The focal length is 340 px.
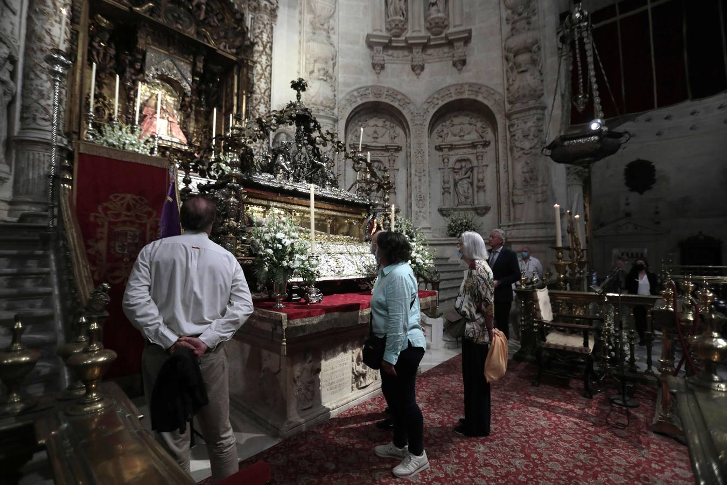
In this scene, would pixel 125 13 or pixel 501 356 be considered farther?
pixel 125 13

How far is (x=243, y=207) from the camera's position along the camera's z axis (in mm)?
3248

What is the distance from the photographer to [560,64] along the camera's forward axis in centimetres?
898

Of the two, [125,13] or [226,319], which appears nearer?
[226,319]

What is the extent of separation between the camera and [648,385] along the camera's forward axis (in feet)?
13.6

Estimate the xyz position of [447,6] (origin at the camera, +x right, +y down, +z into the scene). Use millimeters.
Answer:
(2680, -7509, 10719)

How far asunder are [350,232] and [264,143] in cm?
433

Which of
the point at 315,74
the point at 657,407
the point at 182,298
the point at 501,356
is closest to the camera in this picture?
the point at 182,298

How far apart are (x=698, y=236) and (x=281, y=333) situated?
15214 millimetres

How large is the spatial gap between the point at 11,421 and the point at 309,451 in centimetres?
213

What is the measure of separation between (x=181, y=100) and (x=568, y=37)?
9.48m

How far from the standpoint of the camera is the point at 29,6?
521cm

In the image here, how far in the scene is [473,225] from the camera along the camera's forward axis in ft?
33.6

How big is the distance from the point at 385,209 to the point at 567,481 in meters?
4.02

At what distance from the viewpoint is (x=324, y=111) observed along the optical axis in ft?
31.9

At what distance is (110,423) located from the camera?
987 millimetres

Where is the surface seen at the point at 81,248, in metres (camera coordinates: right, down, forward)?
(-2.67, 0.06, 3.20)

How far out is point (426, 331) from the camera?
5.80 m

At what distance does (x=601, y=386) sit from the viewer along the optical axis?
4016 mm

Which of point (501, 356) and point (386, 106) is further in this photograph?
point (386, 106)

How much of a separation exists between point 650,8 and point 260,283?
1060cm

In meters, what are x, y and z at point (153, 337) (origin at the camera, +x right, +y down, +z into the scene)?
(-1.07, 0.48, 1.72)

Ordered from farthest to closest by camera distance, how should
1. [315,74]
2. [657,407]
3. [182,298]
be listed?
[315,74] > [657,407] > [182,298]
